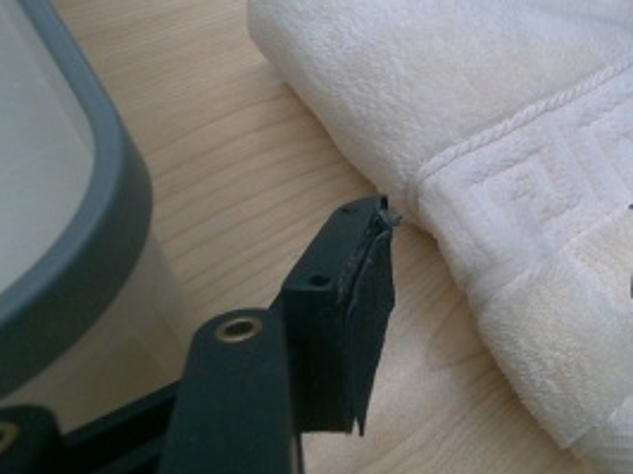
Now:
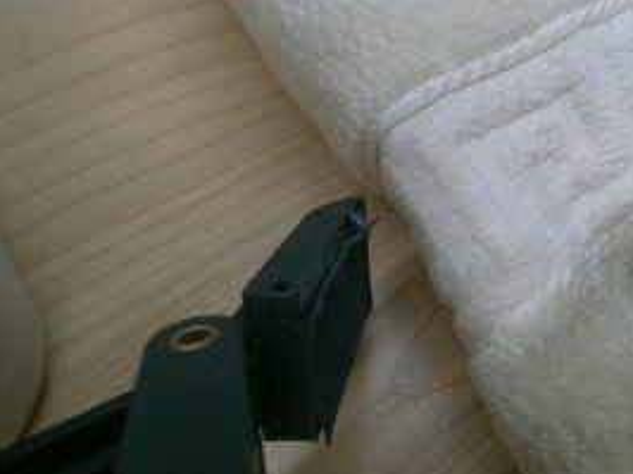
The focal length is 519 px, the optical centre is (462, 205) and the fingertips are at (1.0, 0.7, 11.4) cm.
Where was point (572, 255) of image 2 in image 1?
[543, 255]
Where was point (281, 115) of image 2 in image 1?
[340, 177]
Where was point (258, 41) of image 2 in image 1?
[328, 126]
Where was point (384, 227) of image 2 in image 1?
[412, 257]
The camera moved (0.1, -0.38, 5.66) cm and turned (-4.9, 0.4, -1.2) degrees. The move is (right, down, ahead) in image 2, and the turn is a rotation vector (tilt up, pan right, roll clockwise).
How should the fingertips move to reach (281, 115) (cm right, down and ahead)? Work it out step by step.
Match in image 1: (340, 177)
Lens distortion: small
Corrected for the turn = (340, 177) rotated by (4.9, -0.4, 1.2) degrees = (336, 129)
Parallax in x = 336 - 281 = 55 px
Pixels from centre = 336 - 462 = -126 px
Depth = (focal length * move right - pixels from centre * move ahead) / parallax = (519 * 0.1 - (-126) * 5.66) / 55 = (51.9 - (-713.16)) / 55 = 765.06 / 55 = 13.9 cm
Right of the camera = (x - centre x) * depth / focal length = (281 - 462) * 13.9 / 519 = -4.8 cm
Down from the camera = (y - centre y) * depth / focal length = (115 - 205) * 13.9 / 519 = -2.4 cm
Offset = (right, down, depth) - fingertips = (-4.8, -2.4, 13.9) - (1.0, 0.7, 11.4) = (-5.8, -3.1, 2.5) cm
Between the fingers? no
